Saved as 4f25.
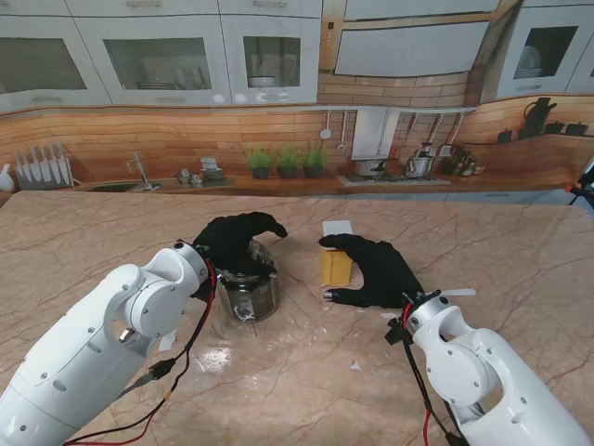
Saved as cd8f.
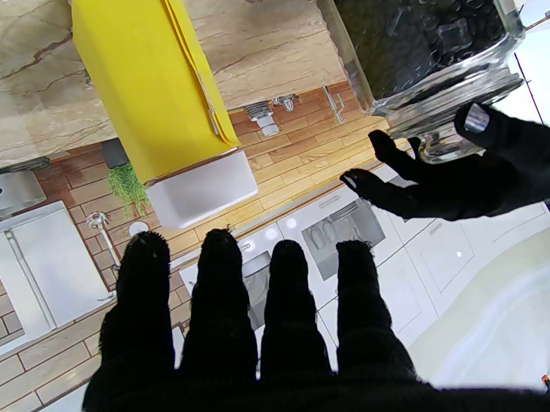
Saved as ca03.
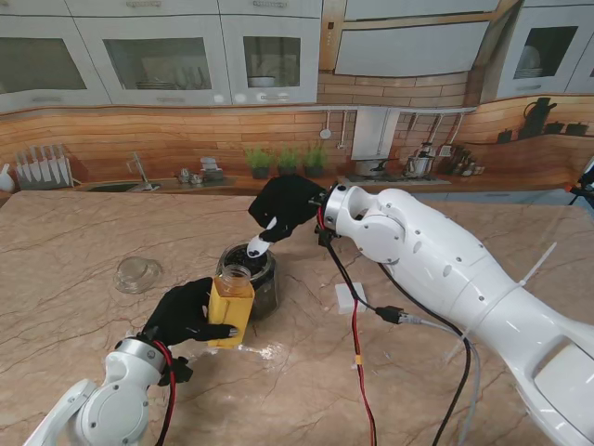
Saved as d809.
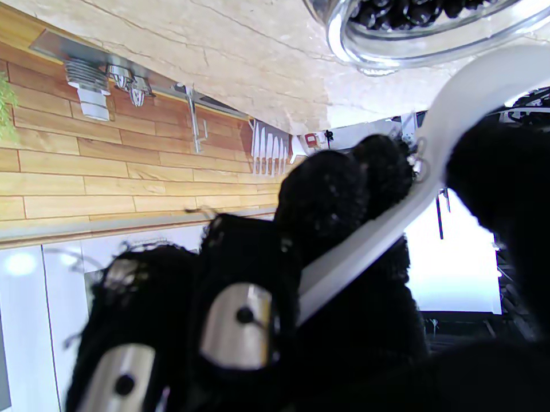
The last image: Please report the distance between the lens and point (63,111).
431 mm or so.

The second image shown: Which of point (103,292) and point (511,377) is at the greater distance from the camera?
Point (511,377), it's more distant.

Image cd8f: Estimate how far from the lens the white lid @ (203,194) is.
Somewhere near 191 mm.

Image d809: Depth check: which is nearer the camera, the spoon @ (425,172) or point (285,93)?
The spoon @ (425,172) is in front.

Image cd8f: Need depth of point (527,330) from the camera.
961 mm, roughly.

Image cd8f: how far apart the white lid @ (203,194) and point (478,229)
It's about 1032 mm.

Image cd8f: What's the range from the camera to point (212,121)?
It's roughly 187 mm from the lens.

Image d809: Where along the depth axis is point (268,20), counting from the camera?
About 309 mm.

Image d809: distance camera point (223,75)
Looks like 415 mm.

